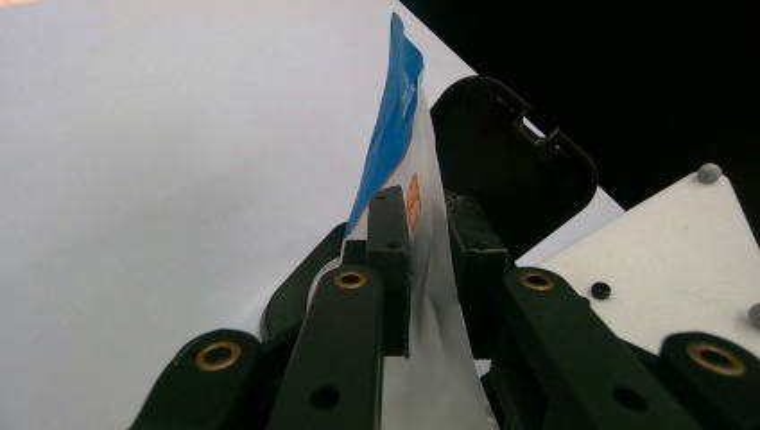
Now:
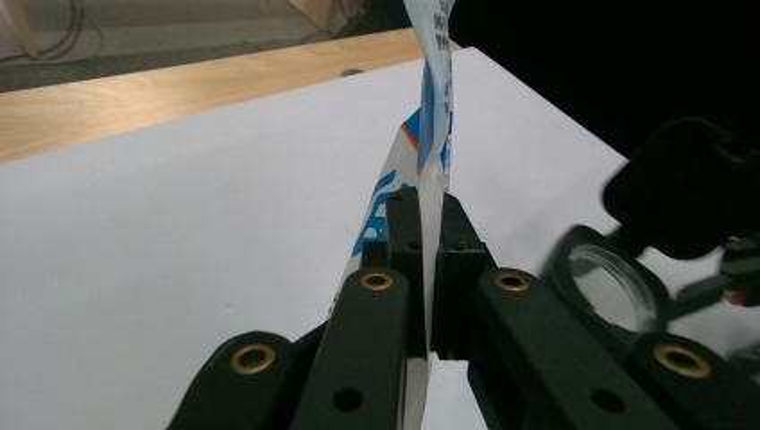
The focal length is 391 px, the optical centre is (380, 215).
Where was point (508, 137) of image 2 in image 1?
[365, 77]
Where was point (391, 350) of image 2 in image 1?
on the gripper
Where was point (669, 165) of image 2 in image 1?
[461, 144]
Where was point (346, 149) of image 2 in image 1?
[102, 97]
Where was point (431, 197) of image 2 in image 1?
moved
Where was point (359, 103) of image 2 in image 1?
[146, 27]
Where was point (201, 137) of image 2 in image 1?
out of view
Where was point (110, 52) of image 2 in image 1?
out of view
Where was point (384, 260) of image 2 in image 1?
on the gripper
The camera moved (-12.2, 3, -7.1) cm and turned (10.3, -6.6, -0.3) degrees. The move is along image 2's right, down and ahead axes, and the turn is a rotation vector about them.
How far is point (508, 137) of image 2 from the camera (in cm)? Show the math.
In image 1: (365, 77)
Lens distortion: small
Without the rotation = (365, 77) rotated by (-10.3, 6.6, 0.3) degrees = (410, 152)
Parallax in x = 410 - 508 = -98 px
Pixels from centre = 410 - 380 = 30 px
Depth = (focal length * move right - pixels from centre * move ahead) / parallax = (391 * (-12.2) - 30 * (-7.1)) / (-98) = (-4770.2 - (-213)) / (-98) = -4557.2 / (-98) = 46.5 cm
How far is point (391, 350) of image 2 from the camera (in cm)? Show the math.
In image 1: it moves with the camera, so can't triangulate
Depth: about 5.7 cm
